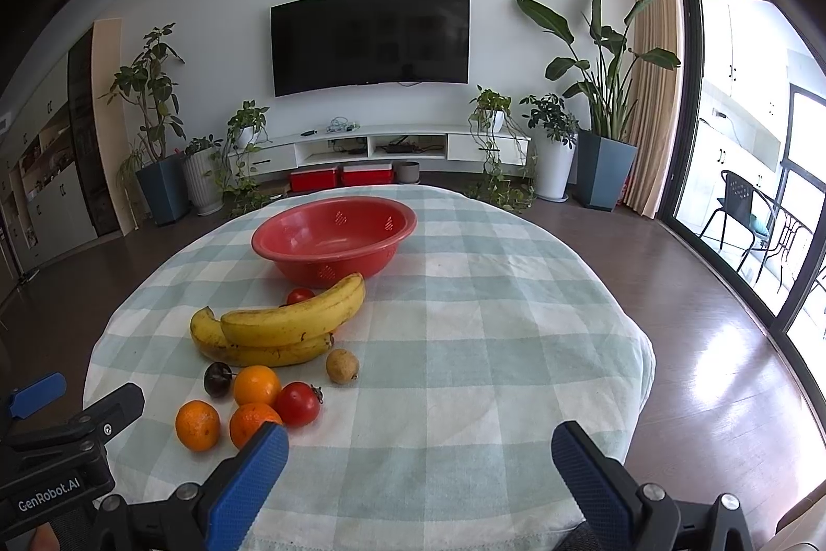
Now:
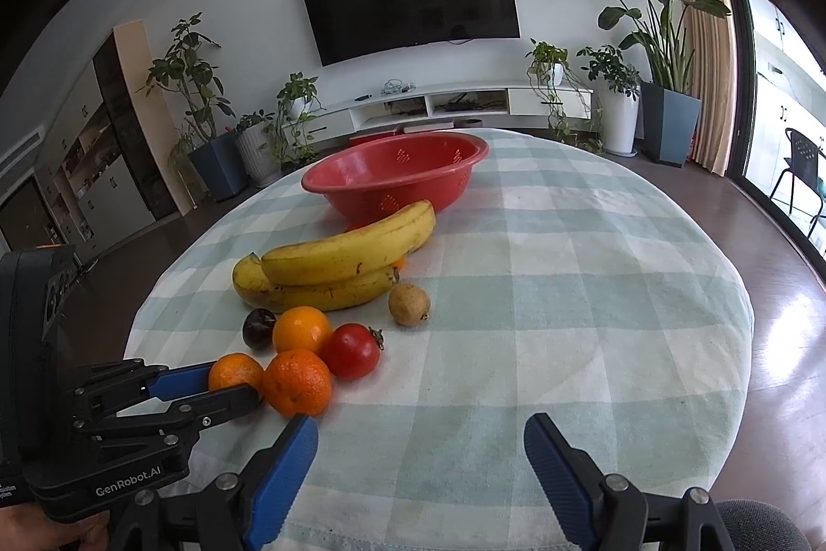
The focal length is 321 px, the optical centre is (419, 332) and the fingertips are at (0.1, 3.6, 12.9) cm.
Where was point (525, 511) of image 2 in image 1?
[435, 524]
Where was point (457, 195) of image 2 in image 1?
[385, 263]
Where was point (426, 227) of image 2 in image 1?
[358, 301]
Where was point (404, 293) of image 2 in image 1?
[339, 358]
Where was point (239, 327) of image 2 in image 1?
[199, 376]
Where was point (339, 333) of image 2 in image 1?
[288, 390]
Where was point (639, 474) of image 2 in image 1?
[526, 498]
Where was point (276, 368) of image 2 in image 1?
[241, 418]
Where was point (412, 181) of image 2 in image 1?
[348, 257]
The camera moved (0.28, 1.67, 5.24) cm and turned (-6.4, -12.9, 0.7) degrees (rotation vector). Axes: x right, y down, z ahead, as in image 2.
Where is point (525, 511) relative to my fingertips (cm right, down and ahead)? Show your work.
Same point in image 1: (435, 524)
Lens distortion: too large to triangulate
Depth ≈ 11.7 cm
Right of the camera ≈ 4.6 cm
Down from the camera ≈ 7.7 cm
Offset = (right, down, depth) - fingertips = (4.6, 7.7, 11.7) - (0.1, 3.6, 12.9) = (4.5, 4.1, -1.2) cm
Would closing now pinch that exact spot? no
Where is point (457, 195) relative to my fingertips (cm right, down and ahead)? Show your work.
Same point in image 1: (385, 263)
Lens distortion: too large to triangulate
Depth ≈ 27.9 cm
Right of the camera ≈ 3.5 cm
Down from the camera ≈ -12.8 cm
Offset = (right, down, depth) - fingertips = (3.5, -12.8, 27.9) - (0.1, 3.6, 12.9) = (3.4, -16.4, 15.0) cm
Would closing now pinch that exact spot? no
